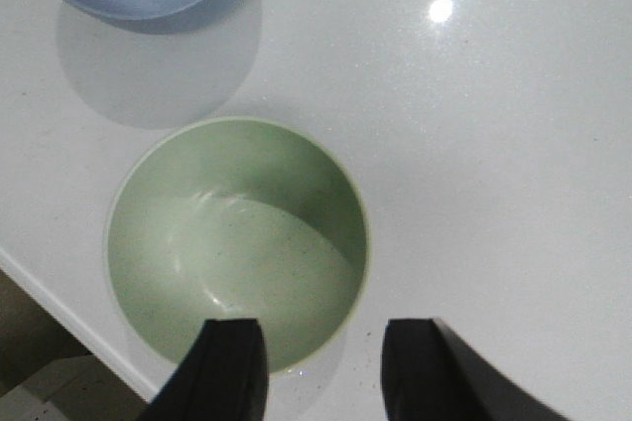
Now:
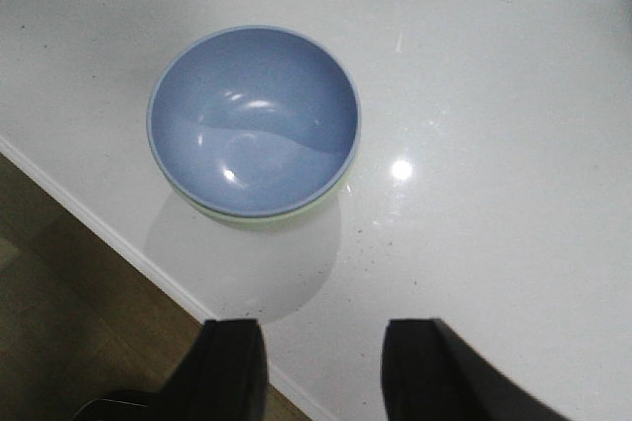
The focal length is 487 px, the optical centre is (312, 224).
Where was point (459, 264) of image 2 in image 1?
hidden
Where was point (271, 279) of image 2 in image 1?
hidden
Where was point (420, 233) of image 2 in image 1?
hidden
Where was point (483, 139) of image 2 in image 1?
[536, 200]
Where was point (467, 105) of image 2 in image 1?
[520, 145]
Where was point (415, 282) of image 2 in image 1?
hidden
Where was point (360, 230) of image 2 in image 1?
[367, 331]
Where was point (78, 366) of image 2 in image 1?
hidden
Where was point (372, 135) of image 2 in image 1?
[389, 191]
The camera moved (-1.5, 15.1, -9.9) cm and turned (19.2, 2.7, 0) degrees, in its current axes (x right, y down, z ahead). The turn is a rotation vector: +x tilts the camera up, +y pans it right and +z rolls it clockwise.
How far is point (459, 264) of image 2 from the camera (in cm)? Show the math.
Same point in image 1: hidden, so can't triangulate
Depth by eye: about 34.1 cm
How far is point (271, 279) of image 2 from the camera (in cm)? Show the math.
Same point in image 1: hidden, so can't triangulate
Depth by eye: about 33.8 cm
